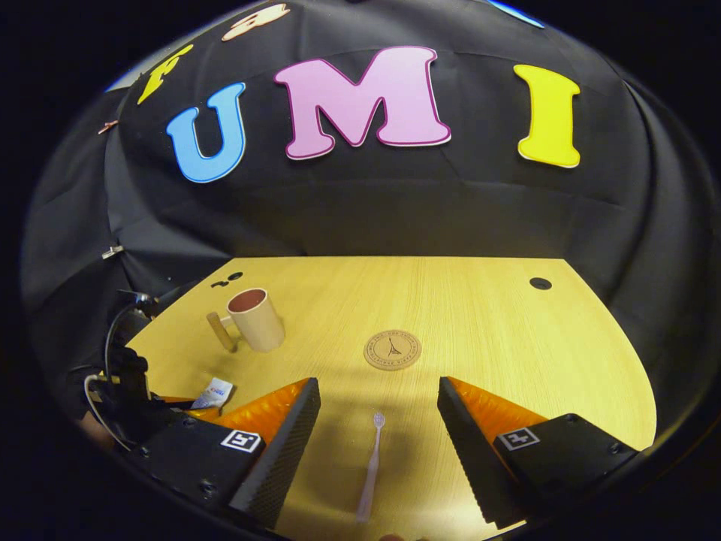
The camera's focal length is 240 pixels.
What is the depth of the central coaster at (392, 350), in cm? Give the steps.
True span: about 8.4 cm
Edges: (364, 350), (420, 350)
Span in the image = 420 - 364 = 56 px
Distance from the camera = focal length * true span / span in the image = 240 * 8.4 / 56 = 36.0 cm
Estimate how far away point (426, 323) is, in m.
0.39
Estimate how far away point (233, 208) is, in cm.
60.4
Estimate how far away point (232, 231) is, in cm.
66.5
